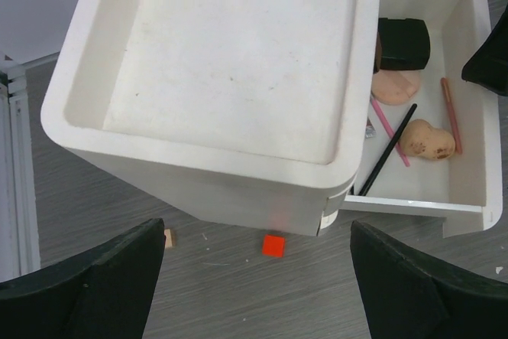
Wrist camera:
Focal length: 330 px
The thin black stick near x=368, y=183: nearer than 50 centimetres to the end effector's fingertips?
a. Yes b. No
a
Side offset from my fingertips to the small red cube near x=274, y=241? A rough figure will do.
Right: 2 centimetres.
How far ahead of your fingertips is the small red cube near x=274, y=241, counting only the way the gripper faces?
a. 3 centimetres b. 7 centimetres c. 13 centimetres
c
